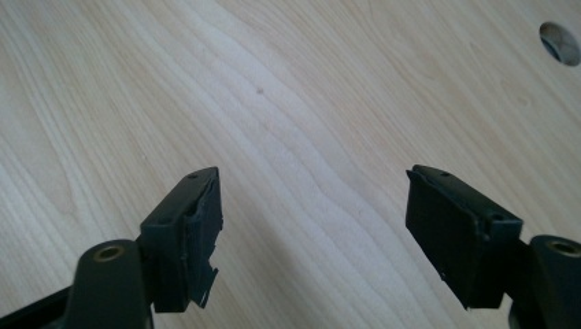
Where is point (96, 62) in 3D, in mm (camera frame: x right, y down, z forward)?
(-102, -55, 157)

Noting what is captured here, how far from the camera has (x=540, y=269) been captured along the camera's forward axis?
0.189ft

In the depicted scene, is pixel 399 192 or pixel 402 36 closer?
pixel 399 192

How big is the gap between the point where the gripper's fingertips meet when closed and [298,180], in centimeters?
5.4

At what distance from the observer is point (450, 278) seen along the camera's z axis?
78 mm

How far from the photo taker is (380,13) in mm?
225

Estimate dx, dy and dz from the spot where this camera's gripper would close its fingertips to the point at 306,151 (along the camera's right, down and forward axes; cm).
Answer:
(0.1, -1.6, 6.1)

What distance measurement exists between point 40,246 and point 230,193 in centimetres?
8.4

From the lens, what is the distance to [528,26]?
10.74 inches

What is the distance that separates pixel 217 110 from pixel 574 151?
27.9 cm

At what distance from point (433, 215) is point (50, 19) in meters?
0.20

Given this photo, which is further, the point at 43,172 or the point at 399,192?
the point at 399,192

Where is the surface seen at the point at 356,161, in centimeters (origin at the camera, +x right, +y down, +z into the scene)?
(4.1, -0.3, 18.0)

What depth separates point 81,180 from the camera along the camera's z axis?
13.8 centimetres

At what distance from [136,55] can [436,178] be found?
0.533ft

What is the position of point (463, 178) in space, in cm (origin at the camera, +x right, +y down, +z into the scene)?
(11.6, 0.9, 19.7)

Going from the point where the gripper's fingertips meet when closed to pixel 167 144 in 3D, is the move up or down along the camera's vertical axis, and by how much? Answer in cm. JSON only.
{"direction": "up", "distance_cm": 1.9}

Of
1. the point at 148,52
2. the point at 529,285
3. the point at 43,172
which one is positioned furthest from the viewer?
the point at 148,52

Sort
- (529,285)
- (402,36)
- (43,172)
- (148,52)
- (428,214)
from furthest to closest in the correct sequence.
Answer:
(402,36), (148,52), (43,172), (428,214), (529,285)

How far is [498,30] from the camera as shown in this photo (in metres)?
0.26

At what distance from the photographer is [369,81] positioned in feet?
0.66

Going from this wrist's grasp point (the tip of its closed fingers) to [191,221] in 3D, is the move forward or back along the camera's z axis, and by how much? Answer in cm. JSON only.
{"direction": "back", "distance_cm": 4.1}

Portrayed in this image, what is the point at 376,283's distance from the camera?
160mm

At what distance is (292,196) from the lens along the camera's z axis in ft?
0.53

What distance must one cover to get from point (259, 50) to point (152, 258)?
0.15 m

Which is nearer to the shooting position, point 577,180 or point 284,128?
point 284,128

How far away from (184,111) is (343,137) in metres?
0.09
